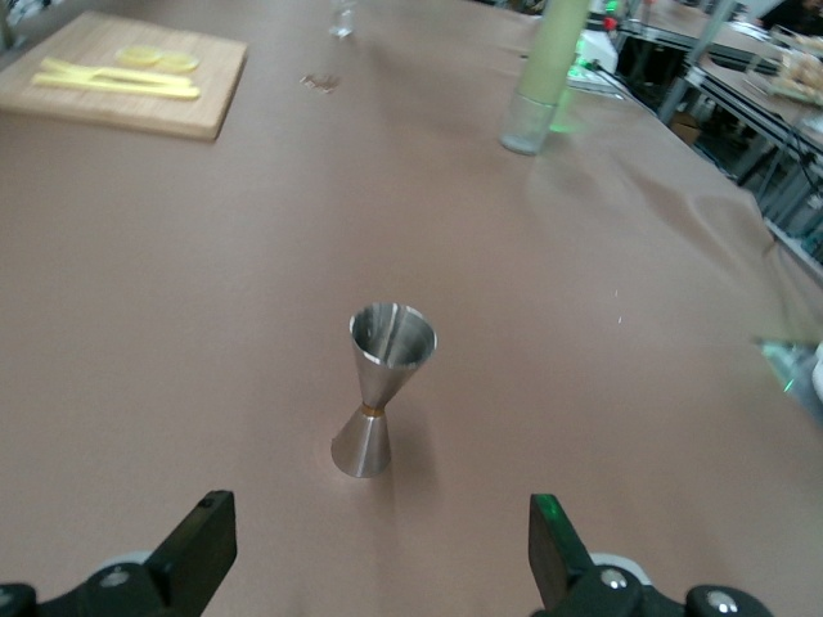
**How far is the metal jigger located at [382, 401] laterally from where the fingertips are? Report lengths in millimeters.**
Left 10 millimeters.

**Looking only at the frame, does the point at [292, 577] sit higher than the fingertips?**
No.

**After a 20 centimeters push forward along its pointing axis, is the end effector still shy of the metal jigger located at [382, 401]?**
No.

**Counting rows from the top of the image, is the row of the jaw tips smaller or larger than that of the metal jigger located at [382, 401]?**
Larger.

